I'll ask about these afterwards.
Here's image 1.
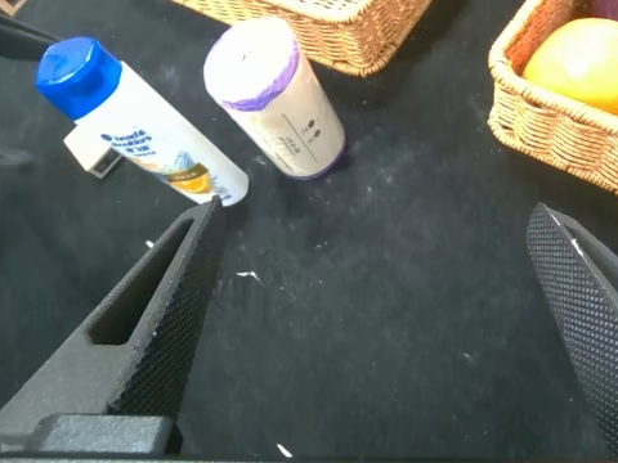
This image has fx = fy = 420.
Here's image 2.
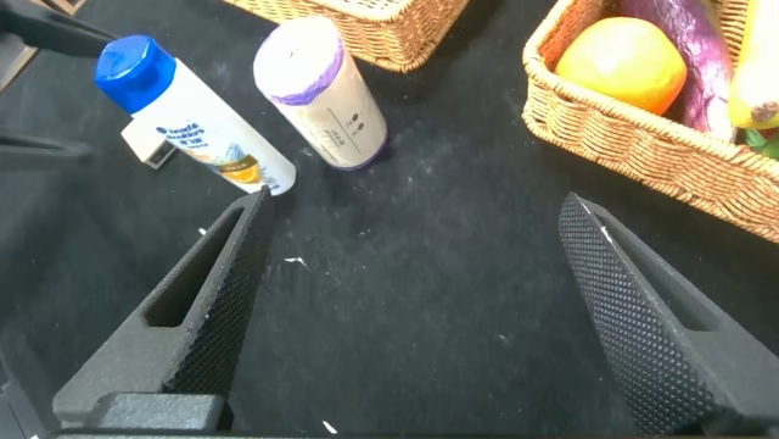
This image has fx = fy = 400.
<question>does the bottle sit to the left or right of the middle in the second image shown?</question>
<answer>left</answer>
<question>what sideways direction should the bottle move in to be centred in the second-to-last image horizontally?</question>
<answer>right</answer>
